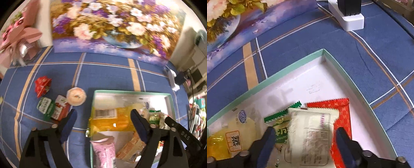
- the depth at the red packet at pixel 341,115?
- 16.1 centimetres
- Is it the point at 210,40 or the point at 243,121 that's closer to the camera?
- the point at 243,121
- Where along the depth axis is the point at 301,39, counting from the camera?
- 25.8 centimetres
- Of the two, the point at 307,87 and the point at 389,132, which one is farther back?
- the point at 307,87
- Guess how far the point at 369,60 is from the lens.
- 20.3 centimetres
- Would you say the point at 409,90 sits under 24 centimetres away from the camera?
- yep
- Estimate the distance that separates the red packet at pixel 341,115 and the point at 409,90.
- 13.0 centimetres
